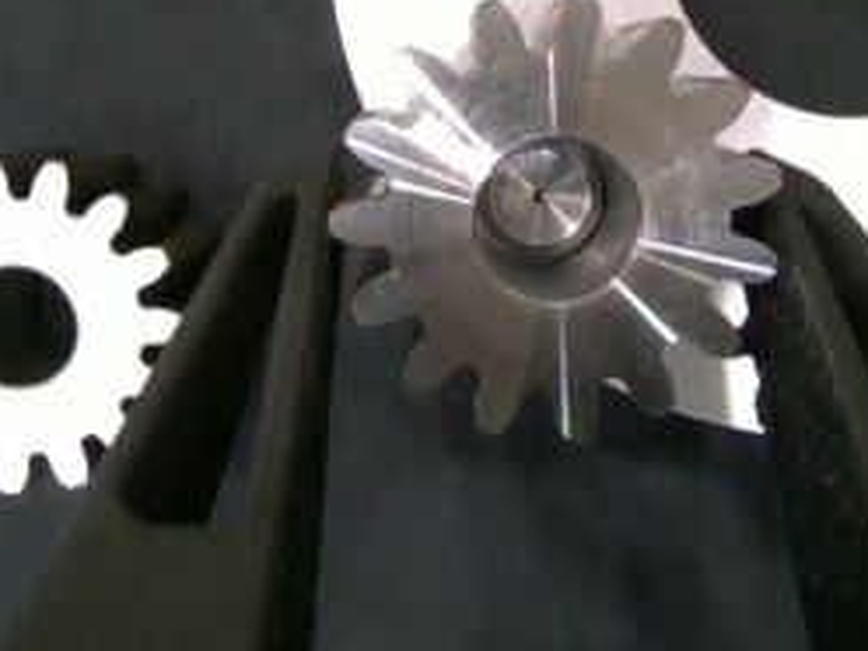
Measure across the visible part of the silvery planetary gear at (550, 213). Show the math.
Actual size: about 3.6 cm
Endpoints: (345, 204), (730, 222)
Size in pixels = sqrt((730 - 345)^2 + (222 - 204)^2) = 385 px
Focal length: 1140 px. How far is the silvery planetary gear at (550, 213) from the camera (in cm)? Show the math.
Depth = focal length * actual size / size in pixels = 1140 * 3.6 / 385 = 10.7 cm
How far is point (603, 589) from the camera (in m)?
0.17
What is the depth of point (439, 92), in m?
0.10
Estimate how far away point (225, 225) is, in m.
0.16
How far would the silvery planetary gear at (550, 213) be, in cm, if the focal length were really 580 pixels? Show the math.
Depth = focal length * actual size / size in pixels = 580 * 3.6 / 385 = 5.4 cm
